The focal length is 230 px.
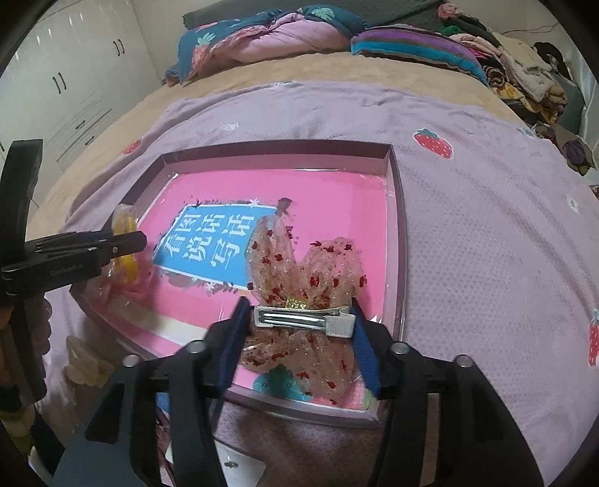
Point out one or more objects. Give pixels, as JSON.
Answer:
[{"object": "pink mesh bow hair clip", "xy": [321, 277]}]

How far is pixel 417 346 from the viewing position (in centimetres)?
12.5

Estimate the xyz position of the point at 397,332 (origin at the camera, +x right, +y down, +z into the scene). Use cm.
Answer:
(5.3, 4.5, 10.7)

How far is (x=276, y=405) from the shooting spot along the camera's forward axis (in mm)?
96

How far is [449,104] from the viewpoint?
1.084 ft

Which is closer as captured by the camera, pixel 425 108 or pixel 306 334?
pixel 306 334

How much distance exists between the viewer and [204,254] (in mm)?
193

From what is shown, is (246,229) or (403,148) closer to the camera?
(246,229)

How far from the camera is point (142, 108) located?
0.840m

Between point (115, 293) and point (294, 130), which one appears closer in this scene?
point (115, 293)

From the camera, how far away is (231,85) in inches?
23.36

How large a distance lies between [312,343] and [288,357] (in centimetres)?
1.5

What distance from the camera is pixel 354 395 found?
116 millimetres

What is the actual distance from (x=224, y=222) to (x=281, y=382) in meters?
0.150

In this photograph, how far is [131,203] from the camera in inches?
9.29

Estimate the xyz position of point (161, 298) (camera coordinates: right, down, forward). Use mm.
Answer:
(-121, 46, 176)

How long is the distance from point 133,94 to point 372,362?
2.836m

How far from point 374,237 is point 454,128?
10.79 inches
